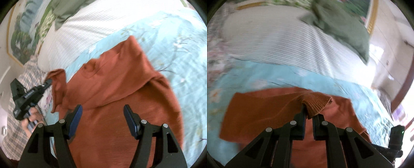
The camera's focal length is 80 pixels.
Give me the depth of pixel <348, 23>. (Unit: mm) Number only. 328
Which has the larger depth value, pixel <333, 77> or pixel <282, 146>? pixel <333, 77>
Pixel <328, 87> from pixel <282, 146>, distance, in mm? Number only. 424
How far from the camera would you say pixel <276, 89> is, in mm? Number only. 302
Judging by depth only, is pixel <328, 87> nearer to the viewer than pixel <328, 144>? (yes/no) No
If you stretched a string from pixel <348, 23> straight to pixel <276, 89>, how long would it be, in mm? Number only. 547
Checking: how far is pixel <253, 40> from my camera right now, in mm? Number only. 298
